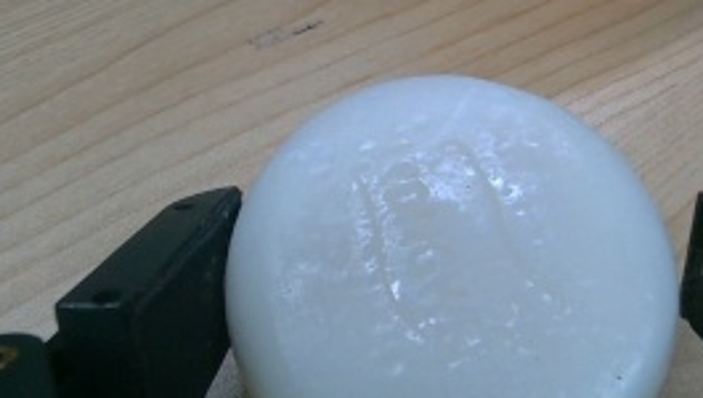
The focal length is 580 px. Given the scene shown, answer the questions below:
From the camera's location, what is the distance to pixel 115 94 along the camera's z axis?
0.465ft

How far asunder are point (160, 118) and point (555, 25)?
9.9cm

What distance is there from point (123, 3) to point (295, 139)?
0.100m

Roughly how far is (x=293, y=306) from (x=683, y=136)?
10.0 cm

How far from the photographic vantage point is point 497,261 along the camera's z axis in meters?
0.070

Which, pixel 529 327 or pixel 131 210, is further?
pixel 131 210

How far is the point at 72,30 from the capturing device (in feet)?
0.501

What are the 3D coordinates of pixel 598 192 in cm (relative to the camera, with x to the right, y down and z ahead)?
(3.3, -0.1, 7.4)

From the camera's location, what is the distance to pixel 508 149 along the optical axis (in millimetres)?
76

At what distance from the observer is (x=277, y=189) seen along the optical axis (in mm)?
78

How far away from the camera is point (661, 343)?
0.221 ft

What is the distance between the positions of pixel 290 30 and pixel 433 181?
87mm

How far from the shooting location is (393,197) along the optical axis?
2.93 inches

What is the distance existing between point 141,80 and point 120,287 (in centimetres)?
8.9

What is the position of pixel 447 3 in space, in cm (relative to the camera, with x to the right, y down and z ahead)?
(2.5, -5.1, 14.7)

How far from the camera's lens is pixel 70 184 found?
0.430 feet

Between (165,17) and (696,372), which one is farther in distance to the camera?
(165,17)

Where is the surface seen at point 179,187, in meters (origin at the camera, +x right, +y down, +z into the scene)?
(-0.037, -0.003, 0.128)

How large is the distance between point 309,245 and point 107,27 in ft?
0.356

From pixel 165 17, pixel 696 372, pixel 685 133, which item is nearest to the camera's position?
pixel 696 372

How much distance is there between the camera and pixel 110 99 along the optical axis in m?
0.141

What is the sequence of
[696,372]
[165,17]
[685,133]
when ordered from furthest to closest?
[165,17] > [685,133] > [696,372]

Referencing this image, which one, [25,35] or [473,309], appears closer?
[473,309]
